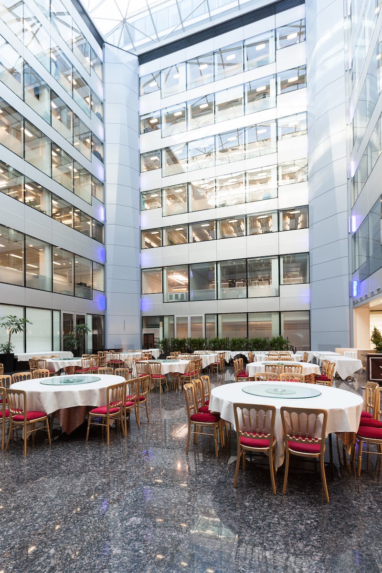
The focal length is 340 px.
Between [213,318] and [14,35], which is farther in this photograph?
[213,318]

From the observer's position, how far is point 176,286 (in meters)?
22.3

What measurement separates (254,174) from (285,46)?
7630mm

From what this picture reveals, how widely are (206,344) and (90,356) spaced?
308 inches

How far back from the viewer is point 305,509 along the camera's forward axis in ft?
11.8

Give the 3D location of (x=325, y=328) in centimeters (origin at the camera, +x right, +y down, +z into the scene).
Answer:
(706, 222, 1806)

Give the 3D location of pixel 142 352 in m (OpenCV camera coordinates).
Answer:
(-2.29, 3.09, 16.09)

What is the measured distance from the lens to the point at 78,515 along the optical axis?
3486mm

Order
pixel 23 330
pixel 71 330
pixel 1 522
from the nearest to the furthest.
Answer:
pixel 1 522, pixel 23 330, pixel 71 330

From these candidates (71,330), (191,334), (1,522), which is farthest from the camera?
(191,334)

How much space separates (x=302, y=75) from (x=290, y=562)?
23.2 metres

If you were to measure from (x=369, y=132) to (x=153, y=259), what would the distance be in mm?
14345

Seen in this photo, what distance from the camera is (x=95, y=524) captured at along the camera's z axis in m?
3.34

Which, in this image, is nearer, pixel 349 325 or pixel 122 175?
pixel 349 325

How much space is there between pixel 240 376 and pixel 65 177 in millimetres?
14649

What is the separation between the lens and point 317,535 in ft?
10.3

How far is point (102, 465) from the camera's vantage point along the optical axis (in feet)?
15.9

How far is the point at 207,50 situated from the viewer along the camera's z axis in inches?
882

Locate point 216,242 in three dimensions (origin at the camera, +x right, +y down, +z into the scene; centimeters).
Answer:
(159, -272, 2139)

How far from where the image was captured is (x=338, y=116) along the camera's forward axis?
17.6m

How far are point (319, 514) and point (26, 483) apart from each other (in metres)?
3.46

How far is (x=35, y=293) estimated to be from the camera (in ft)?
51.0

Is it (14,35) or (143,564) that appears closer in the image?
(143,564)
